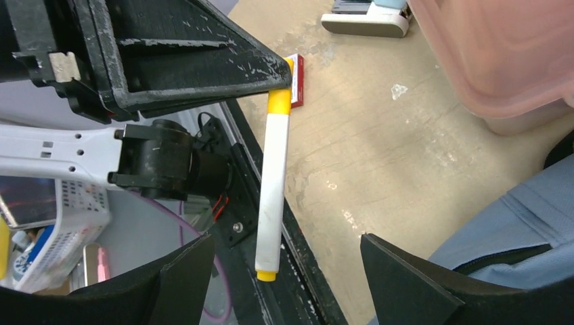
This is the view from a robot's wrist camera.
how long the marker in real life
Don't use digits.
eleven centimetres
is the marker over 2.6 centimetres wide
no
